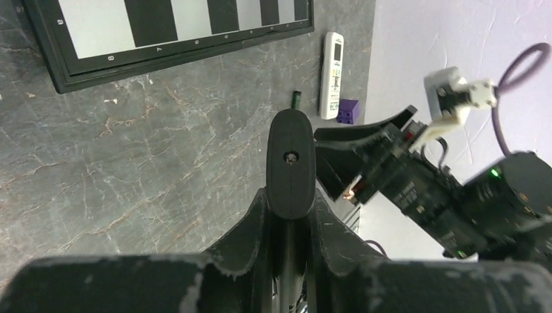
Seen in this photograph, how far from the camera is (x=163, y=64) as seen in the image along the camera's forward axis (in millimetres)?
220

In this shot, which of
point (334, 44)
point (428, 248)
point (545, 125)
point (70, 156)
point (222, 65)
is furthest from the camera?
point (428, 248)

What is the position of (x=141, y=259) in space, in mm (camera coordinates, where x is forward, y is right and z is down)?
(36, -15, 11)

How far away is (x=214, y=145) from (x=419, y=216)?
210 mm

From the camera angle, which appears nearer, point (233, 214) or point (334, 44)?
point (233, 214)

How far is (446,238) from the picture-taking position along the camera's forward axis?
296 mm

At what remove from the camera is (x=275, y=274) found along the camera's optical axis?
0.348 feet

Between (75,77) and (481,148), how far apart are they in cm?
76.9

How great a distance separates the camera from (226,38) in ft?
0.880

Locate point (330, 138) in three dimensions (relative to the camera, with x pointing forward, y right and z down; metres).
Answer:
(0.379, 0.066, -0.022)

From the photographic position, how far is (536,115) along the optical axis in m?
0.627

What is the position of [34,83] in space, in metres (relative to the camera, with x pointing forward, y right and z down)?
(0.176, -0.128, -0.039)

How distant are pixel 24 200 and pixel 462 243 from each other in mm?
334

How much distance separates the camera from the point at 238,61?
32.0 centimetres

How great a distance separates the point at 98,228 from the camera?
22.1 centimetres

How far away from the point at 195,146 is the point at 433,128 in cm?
21.2

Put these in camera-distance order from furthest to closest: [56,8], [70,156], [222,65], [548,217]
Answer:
[222,65], [548,217], [70,156], [56,8]

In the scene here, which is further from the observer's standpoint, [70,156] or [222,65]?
[222,65]

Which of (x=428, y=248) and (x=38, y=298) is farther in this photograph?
(x=428, y=248)

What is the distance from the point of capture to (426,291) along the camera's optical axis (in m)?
0.031

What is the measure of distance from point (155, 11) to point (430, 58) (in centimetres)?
67.2

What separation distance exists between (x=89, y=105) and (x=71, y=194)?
56 millimetres

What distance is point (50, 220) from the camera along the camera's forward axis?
0.194m
